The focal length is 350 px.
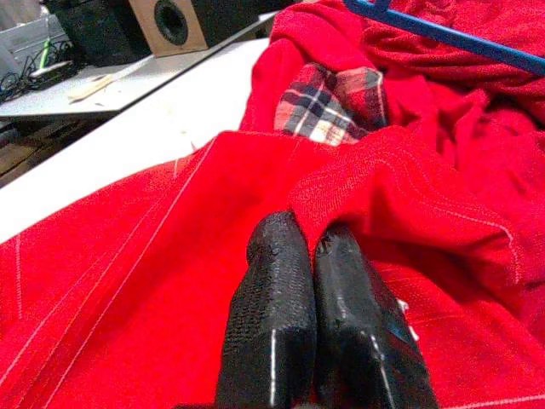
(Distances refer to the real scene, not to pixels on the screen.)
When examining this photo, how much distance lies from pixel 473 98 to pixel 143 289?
200 mm

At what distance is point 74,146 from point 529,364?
634 millimetres

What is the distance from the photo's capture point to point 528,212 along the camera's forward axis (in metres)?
0.14

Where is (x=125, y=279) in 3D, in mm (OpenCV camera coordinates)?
(-42, 21, 98)

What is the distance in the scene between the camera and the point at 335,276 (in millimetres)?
65

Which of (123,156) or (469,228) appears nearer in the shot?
(469,228)

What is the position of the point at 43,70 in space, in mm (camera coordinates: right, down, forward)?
(-747, -434, 1113)

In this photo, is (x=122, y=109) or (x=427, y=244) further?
(x=122, y=109)

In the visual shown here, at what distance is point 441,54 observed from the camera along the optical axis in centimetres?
20.9

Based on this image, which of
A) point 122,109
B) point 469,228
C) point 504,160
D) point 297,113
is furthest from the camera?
point 122,109

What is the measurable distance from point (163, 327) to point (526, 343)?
0.326 ft

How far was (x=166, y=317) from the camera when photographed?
103mm

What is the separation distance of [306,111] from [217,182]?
5.48 inches

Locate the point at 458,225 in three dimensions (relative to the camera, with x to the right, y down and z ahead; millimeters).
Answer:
(48, 5, 92)

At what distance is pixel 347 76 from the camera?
0.785 feet

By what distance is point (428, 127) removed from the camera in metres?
0.19

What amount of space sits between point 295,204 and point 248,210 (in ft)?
0.12

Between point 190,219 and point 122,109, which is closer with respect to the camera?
point 190,219

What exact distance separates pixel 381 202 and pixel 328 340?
0.04 metres

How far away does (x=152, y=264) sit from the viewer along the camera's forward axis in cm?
10.3

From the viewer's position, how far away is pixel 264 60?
0.901ft

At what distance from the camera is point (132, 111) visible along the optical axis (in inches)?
25.24

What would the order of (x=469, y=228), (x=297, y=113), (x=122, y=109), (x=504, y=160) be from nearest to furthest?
(x=469, y=228) → (x=504, y=160) → (x=297, y=113) → (x=122, y=109)
